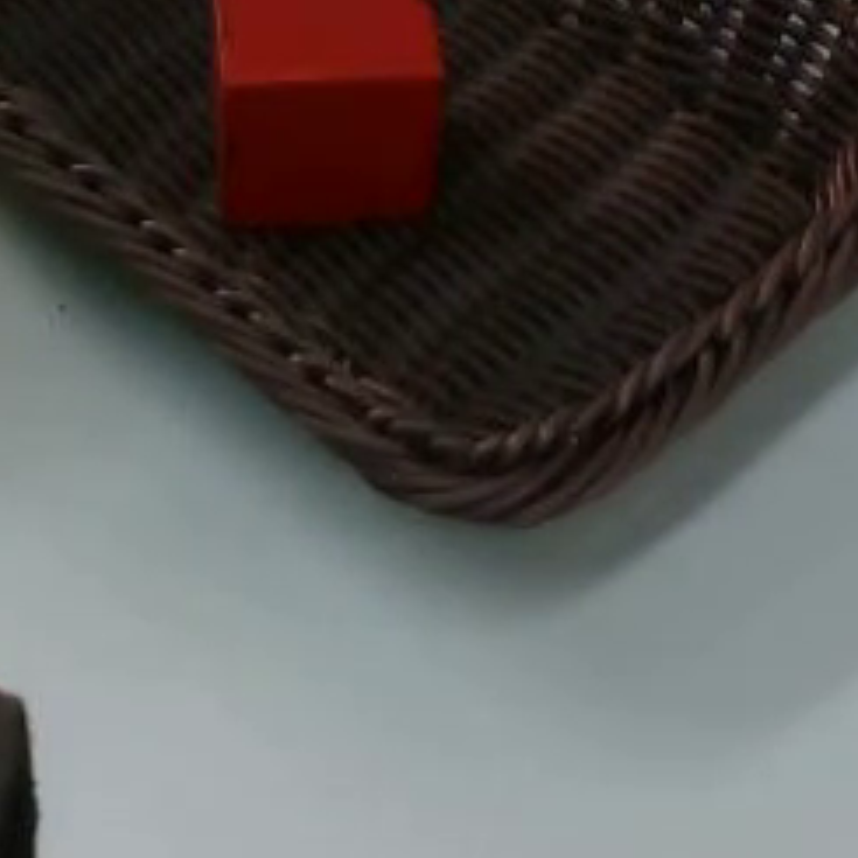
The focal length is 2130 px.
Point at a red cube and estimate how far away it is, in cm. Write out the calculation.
Pixel: (323, 78)
Opposite edges: (214, 88), (441, 73)
Size in the image = √((441 - 214)² + (88 - 73)²) = 227 px
Real size ≈ 5.1 cm
Distance from the camera = focal length · real size / size in the image = 2130 · 5.1 / 227 = 47.9 cm
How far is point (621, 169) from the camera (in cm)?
51.7
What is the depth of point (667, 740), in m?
0.429
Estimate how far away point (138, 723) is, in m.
0.437
